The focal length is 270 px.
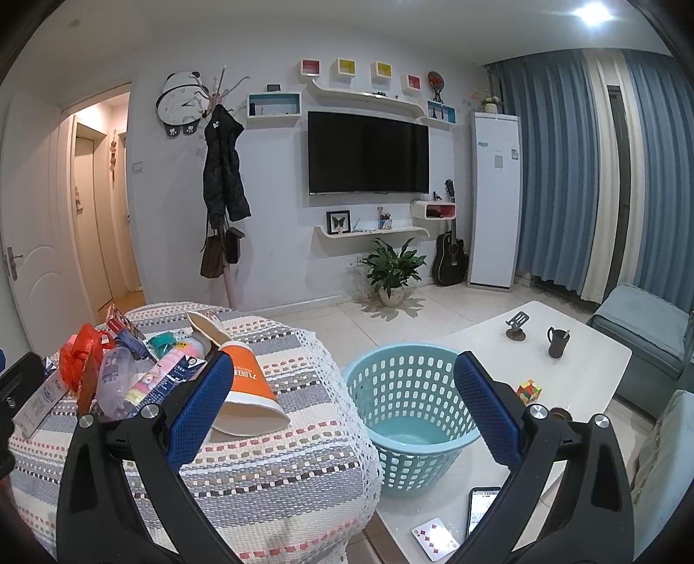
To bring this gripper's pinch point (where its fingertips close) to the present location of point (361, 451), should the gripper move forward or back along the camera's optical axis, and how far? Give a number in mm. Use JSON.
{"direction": "forward", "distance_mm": 118}

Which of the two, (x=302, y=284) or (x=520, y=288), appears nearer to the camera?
(x=302, y=284)

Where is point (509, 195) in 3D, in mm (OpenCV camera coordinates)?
(1496, -798, 2041)

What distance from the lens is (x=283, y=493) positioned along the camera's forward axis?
179 millimetres

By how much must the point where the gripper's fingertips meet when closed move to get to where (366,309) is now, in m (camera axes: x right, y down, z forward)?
(0.161, 0.181, 1.997)

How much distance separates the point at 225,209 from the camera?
1.346 m

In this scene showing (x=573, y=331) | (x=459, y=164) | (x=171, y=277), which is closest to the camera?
(x=573, y=331)

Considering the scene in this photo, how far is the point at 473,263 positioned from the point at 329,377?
2446 millimetres

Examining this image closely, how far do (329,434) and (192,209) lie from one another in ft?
5.952

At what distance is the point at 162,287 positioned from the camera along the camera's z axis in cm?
163.9

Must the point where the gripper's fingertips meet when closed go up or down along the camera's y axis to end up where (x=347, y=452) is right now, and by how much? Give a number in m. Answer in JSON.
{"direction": "down", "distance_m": 0.140}

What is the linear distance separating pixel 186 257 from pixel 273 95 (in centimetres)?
130.3

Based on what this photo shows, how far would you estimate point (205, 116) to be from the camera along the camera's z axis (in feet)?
4.016

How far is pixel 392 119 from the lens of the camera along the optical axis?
1.868 metres

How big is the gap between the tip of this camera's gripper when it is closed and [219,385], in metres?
0.064

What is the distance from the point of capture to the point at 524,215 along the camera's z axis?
2192 millimetres

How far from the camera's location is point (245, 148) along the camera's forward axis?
159.2 cm

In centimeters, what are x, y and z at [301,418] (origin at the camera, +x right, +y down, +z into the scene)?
(-5.0, 15.2, 26.7)

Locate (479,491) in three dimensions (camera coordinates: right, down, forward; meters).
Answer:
(0.272, 0.429, 0.369)

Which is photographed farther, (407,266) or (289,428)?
(407,266)

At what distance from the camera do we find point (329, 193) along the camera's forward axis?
189.3 centimetres

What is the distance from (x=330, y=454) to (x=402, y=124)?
2295 millimetres

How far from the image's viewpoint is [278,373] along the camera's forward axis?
13.40 inches

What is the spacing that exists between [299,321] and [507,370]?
1506 mm

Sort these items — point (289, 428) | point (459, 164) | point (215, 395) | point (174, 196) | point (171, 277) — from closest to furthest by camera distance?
point (215, 395) → point (289, 428) → point (174, 196) → point (171, 277) → point (459, 164)

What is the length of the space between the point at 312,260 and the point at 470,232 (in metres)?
1.723

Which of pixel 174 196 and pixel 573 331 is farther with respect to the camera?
pixel 174 196
